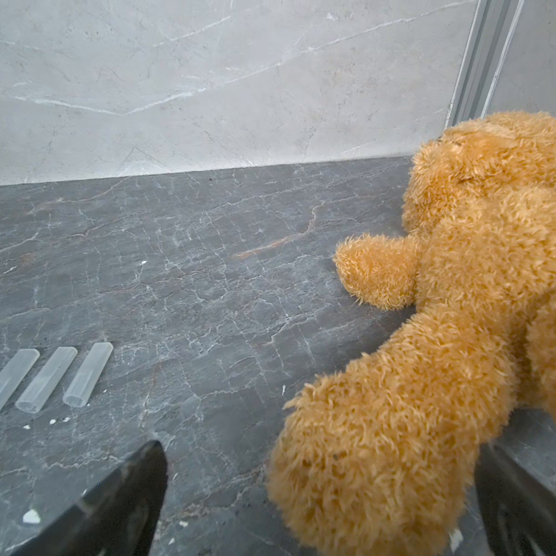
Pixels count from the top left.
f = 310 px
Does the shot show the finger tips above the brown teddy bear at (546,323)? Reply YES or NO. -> NO.
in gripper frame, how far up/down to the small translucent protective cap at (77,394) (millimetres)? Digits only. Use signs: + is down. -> 51
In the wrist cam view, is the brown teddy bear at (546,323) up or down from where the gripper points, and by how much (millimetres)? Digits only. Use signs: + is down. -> -13
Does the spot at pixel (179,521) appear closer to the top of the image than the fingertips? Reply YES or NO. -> NO.
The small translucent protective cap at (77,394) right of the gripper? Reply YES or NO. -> NO.
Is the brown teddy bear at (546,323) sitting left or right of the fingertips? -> right
